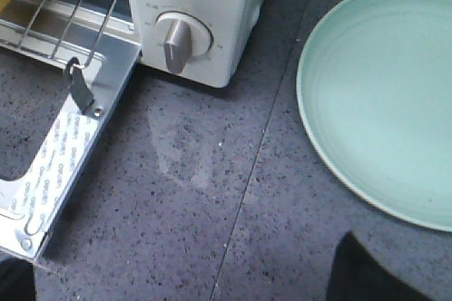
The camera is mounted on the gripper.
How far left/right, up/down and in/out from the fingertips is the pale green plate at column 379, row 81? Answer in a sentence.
In gripper coordinates, the offset from the fingertips to the pale green plate at column 379, row 81 is 6.1 inches right, 0.4 inches up and 9.7 inches forward.

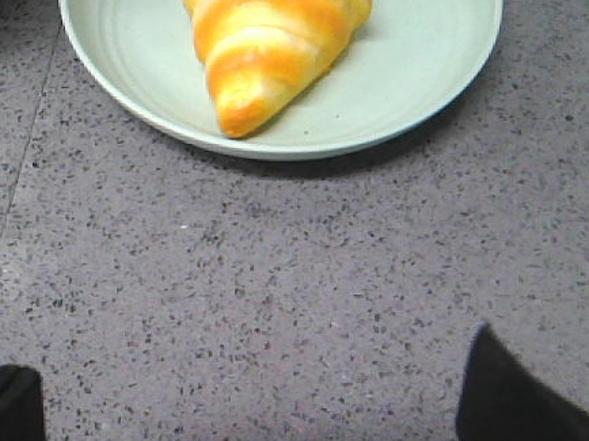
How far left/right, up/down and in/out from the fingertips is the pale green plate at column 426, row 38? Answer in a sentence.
In gripper coordinates, the offset from the fingertips to the pale green plate at column 426, row 38 is 3.3 inches right, 1.7 inches up and 8.8 inches forward.

